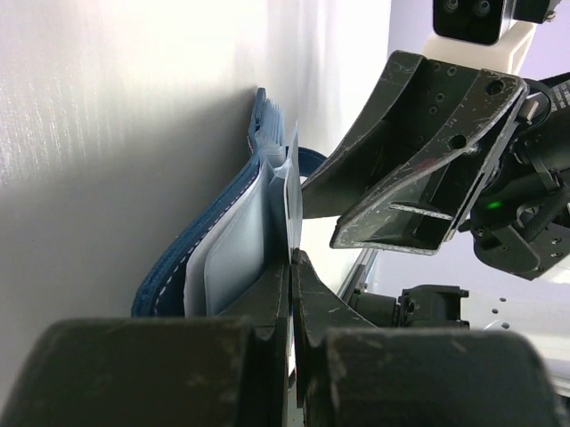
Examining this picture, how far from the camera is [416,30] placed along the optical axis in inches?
25.09

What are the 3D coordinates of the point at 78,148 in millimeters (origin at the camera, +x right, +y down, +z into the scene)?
(-60, -19, 99)

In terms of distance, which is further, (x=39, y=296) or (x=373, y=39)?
(x=373, y=39)

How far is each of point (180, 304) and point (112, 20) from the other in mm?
87

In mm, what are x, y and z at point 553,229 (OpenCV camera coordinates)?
(204, 12, 266)

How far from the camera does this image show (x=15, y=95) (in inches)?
3.24

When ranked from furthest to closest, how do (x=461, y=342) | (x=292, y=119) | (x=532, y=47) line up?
(x=532, y=47), (x=292, y=119), (x=461, y=342)

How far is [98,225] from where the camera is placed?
10.8cm

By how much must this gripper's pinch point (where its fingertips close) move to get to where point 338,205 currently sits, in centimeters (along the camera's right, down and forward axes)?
(2.8, -2.4, 5.5)

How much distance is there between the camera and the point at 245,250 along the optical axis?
105mm

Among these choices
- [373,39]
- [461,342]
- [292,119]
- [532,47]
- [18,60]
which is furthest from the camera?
[532,47]

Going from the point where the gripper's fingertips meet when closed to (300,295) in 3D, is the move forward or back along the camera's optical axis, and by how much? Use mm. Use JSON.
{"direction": "back", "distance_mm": 56}

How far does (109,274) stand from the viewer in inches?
4.48

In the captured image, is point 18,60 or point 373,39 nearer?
point 18,60

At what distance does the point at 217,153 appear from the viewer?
0.164 m

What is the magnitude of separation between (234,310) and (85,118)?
70 mm

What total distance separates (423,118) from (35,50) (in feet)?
0.611

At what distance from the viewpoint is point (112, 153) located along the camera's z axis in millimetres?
110

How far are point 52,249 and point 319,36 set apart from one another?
251mm

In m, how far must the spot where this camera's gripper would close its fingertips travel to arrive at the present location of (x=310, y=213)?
0.045

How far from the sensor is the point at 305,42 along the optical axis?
9.83 inches

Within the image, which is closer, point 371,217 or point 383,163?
point 371,217

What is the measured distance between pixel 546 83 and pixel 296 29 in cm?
17.2

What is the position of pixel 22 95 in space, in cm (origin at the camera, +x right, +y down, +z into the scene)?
(-6.5, -2.9, 8.4)

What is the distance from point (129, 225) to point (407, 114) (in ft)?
0.549

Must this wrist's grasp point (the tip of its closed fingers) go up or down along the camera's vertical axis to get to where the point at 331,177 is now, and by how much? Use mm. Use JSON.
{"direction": "up", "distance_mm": 39}

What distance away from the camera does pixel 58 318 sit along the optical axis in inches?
3.89
